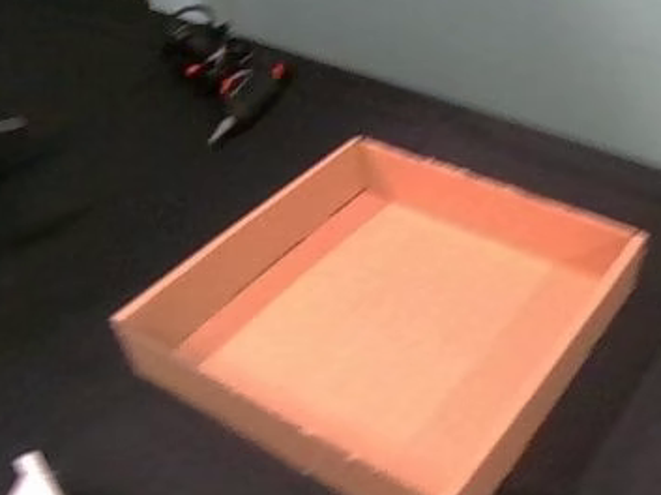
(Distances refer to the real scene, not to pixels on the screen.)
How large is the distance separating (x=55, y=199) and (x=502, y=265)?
1.030 ft

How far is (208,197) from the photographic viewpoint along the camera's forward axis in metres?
0.53

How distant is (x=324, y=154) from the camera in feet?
1.82

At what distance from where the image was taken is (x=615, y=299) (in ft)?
1.25

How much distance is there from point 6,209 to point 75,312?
5.15 inches

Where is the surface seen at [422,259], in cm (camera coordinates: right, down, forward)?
(5.7, 0.8, 45.0)

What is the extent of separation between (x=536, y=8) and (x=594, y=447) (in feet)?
1.98

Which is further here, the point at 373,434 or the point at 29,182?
the point at 29,182

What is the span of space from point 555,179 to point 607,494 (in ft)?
0.82

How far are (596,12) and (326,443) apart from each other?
2.044ft

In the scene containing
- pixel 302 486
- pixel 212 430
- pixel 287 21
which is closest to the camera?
pixel 302 486

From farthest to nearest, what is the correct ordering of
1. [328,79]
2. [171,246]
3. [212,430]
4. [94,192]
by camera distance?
[328,79] → [94,192] → [171,246] → [212,430]

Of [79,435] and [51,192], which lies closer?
[79,435]

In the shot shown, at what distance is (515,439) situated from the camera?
1.035ft

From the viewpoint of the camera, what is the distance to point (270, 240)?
17.85 inches

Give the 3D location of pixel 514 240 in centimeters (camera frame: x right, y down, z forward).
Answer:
(11.3, -0.4, 44.7)

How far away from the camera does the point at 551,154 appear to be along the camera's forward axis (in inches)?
20.66

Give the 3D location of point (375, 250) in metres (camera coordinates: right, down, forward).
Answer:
(0.029, 0.002, 0.461)

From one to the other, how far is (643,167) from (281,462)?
0.33m

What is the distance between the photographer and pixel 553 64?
830mm

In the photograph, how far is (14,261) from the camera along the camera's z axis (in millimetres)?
491

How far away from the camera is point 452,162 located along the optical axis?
1.739 ft

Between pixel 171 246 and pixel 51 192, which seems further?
pixel 51 192
